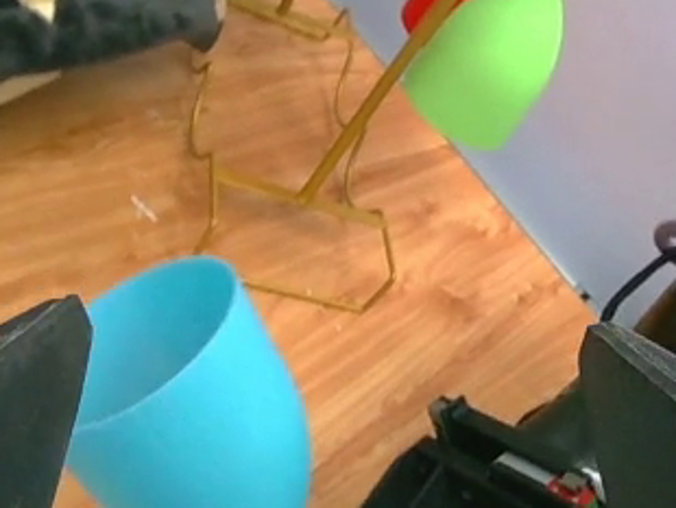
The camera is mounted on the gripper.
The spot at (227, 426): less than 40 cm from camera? Yes
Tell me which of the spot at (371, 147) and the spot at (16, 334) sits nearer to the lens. The spot at (16, 334)
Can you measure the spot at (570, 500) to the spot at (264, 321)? 33.3 cm
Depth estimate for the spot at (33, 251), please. 55.8 cm
